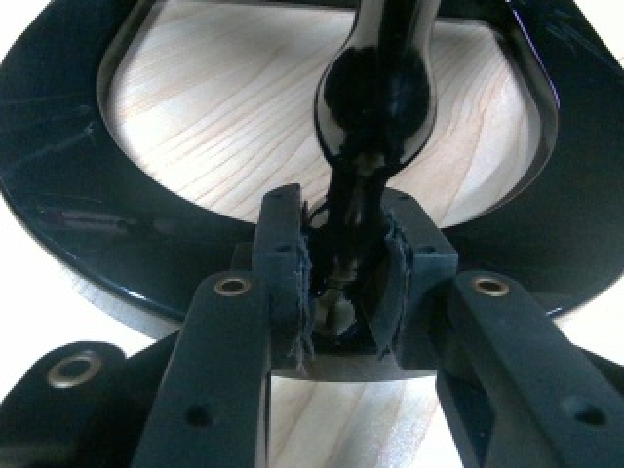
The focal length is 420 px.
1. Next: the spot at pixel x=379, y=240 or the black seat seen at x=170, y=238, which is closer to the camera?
The spot at pixel x=379, y=240.
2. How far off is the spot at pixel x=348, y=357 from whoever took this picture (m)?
0.096 m.
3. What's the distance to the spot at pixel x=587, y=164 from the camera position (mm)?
154 mm.
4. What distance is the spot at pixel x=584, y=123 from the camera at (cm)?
17.0 cm.
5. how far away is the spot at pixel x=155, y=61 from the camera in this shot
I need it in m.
0.194 m.
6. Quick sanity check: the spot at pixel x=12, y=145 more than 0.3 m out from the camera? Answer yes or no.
No.
